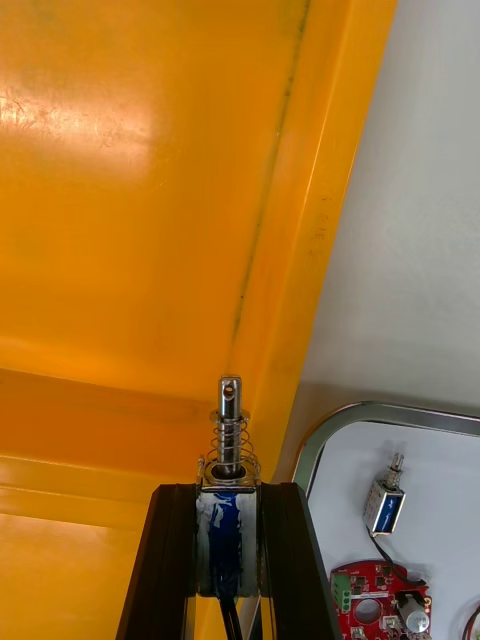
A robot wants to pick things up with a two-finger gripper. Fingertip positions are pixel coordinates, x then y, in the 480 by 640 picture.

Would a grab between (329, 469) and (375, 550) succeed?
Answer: No

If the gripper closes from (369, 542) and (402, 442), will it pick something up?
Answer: Yes

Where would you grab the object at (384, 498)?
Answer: [[355, 487], [411, 496]]

